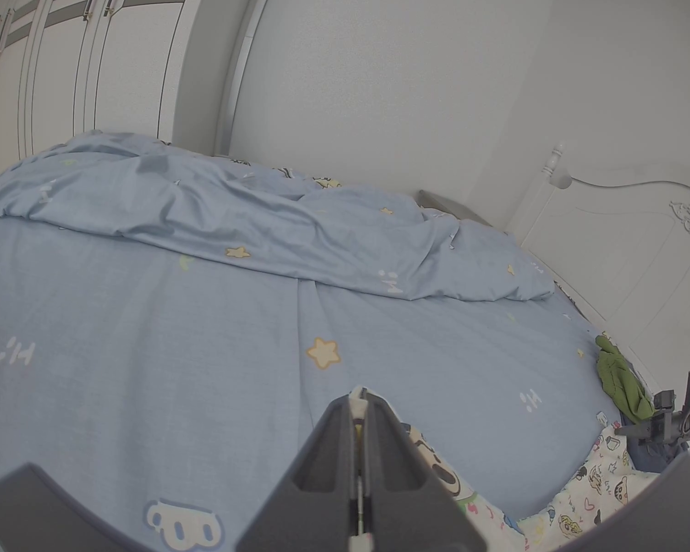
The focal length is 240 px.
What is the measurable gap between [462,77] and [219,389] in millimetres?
1672

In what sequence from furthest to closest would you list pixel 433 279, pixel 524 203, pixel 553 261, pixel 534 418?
pixel 524 203, pixel 553 261, pixel 433 279, pixel 534 418

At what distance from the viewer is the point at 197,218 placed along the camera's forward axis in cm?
31.5

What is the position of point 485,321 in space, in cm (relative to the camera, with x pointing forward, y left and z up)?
(39.8, -26.2, -8.5)

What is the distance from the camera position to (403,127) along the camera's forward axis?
1.175 meters

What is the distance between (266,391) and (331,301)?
5.93 inches

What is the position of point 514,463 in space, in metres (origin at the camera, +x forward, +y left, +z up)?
(0.180, -0.182, -0.207)

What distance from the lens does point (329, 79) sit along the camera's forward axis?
97.7 cm

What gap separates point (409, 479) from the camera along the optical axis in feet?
0.166

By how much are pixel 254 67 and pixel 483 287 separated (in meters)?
1.334

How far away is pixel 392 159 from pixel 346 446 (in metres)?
1.446

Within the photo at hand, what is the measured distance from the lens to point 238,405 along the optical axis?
0.572 ft

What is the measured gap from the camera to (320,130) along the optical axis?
1.135 meters

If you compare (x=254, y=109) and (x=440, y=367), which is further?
(x=254, y=109)

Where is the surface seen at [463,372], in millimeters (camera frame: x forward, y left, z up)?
(278, -155, -127)

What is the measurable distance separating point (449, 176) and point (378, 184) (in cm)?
49.1

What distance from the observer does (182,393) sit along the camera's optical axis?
16.3cm

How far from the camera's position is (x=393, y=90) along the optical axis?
41.24 inches

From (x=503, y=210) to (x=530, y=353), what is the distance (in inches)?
45.66

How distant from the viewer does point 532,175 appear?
3.277 feet

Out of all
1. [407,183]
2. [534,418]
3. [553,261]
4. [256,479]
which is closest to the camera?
[256,479]

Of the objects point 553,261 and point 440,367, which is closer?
point 440,367
